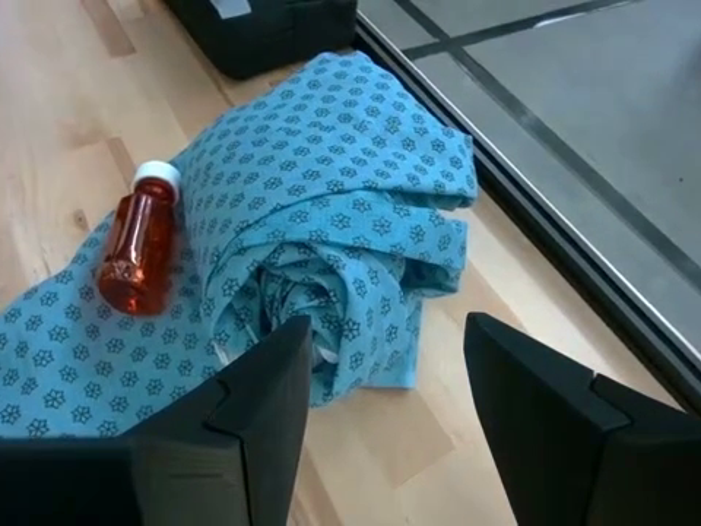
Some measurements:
What's the z-distance of the spot at pixel (186, 399) from the camera? [centimeters]
6.8 cm.
Find the distance between the spot at pixel (186, 399) and the spot at pixel (446, 417). [centimeters]
23.4 cm.
Could you estimate how far the spot at pixel (446, 417) is from the camera? [centimeters]
27.7 cm.
How far does the camera sit from the spot at pixel (175, 380)? [centimeters]
26.4 cm.
Estimate how far from the lens the spot at pixel (101, 130) is. [centimeters]
36.8 cm.
